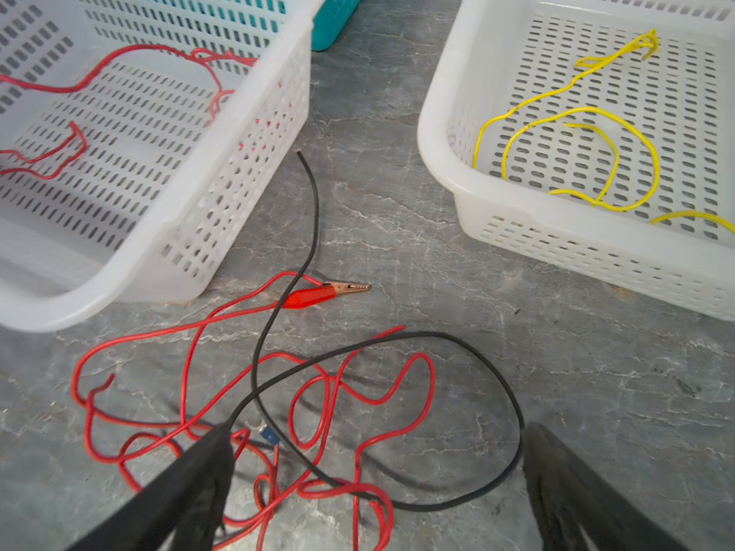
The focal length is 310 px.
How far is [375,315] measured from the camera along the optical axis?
22.5cm

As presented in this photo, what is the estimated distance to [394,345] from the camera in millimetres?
217

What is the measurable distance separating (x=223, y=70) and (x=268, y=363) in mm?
264

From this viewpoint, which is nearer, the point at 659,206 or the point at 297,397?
the point at 297,397

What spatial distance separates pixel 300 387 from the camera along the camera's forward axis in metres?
0.21

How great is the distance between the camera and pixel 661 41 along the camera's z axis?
282 millimetres

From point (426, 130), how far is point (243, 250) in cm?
17.3

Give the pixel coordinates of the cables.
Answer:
(294, 368)

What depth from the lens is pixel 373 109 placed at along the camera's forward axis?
0.954ft

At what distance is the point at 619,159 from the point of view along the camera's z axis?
242mm

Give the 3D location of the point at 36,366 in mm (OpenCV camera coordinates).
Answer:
(-240, 62, 234)

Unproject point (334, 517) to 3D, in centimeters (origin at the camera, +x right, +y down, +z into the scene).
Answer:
(-1.9, 13.3, 18.8)

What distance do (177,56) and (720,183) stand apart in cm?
49.2

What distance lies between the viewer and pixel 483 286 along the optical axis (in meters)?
0.23

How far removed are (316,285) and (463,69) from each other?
161mm

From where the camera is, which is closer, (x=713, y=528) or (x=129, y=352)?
(x=713, y=528)

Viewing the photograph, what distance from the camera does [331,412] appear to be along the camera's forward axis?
19.2cm

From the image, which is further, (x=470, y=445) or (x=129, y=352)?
(x=129, y=352)
